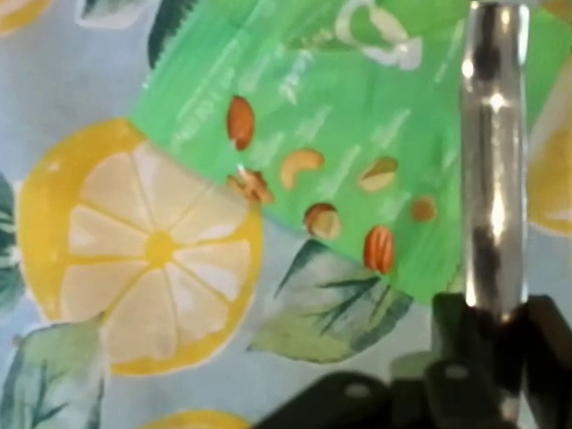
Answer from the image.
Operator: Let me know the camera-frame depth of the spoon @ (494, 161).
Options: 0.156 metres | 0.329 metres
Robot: 0.156 metres
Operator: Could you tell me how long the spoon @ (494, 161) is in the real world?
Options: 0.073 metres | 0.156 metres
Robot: 0.073 metres
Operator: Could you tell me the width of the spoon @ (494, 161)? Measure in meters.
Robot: 0.014 metres
